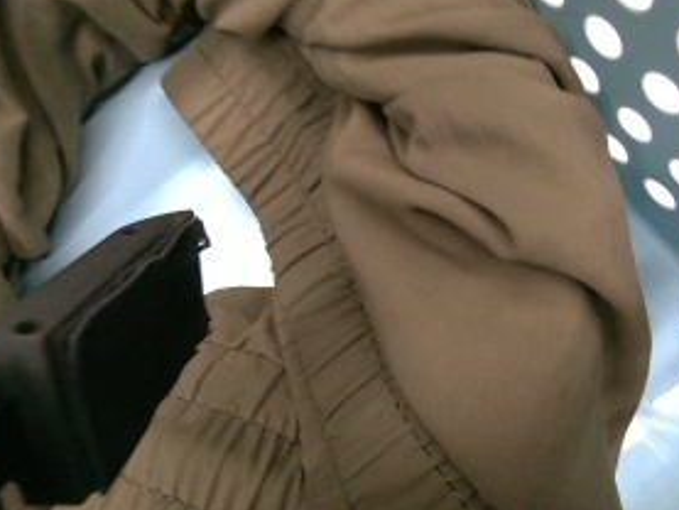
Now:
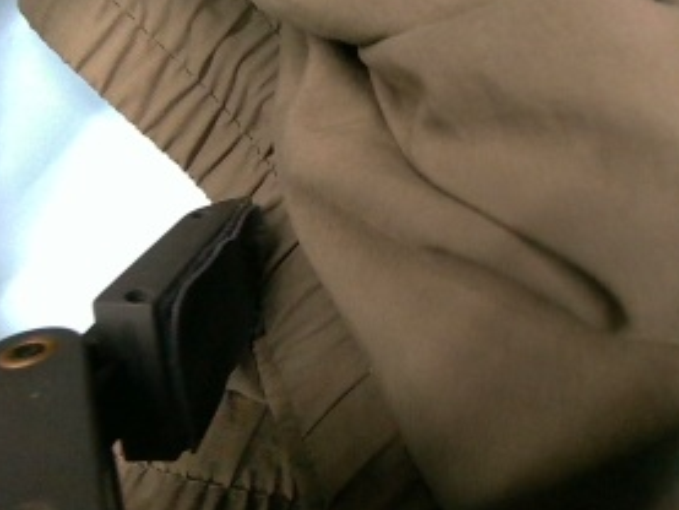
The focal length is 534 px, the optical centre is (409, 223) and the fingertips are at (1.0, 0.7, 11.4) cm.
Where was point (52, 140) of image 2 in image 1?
[160, 174]
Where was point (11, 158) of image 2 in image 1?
[126, 185]
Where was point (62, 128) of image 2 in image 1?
[170, 166]
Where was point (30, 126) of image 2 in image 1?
[147, 162]
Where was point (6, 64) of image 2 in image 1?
[139, 118]
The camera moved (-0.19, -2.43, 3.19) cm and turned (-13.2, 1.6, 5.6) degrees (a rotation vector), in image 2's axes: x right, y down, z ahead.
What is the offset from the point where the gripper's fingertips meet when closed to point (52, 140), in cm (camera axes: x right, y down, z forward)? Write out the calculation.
Match in image 1: (160, 174)
Lens distortion: small
With the camera's turn undone = (160, 174) rotated by (13.2, -1.6, -5.6) degrees = (120, 71)
Shift in y = 71 - 140 = -69 px
Pixels from centre = 71 - 223 = -152 px
Depth = (focal length * move down - pixels from centre * move ahead) / shift = (534 * (-2.43) - (-152) * 3.19) / (-69) = (-1297.62 - (-484.88)) / (-69) = -812.74 / (-69) = 11.8 cm
Right of the camera = (x - centre x) * depth / focal length = (52 - 409) * 11.8 / 534 = -7.9 cm
Down from the camera = (y - centre y) * depth / focal length = (140 - 223) * 11.8 / 534 = -1.8 cm
From the fingertips = (right, down, depth) - fingertips = (-7.9, -1.8, 11.8) - (1.0, 0.7, 11.4) = (-8.9, -2.5, 0.4) cm
Between the fingers? no
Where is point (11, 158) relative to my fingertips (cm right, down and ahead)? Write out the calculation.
Match in image 1: (126, 185)
Lens distortion: small
With the camera's turn undone = (126, 185) rotated by (13.2, -1.6, -5.6) degrees = (86, 86)
Shift in x = 86 - 11 = 75 px
Pixels from centre = 86 - 409 = -323 px
Depth = (focal length * move right - pixels from centre * move ahead) / shift = (534 * (-0.19) - (-323) * 3.19) / 75 = (-101.46 - (-1030.37)) / 75 = 928.91 / 75 = 12.4 cm
Right of the camera ~ -9.4 cm
Down from the camera ~ -1.5 cm
From the fingertips = (right, down, depth) - fingertips = (-9.4, -1.5, 12.4) - (1.0, 0.7, 11.4) = (-10.4, -2.2, 1.0) cm
Between the fingers? no
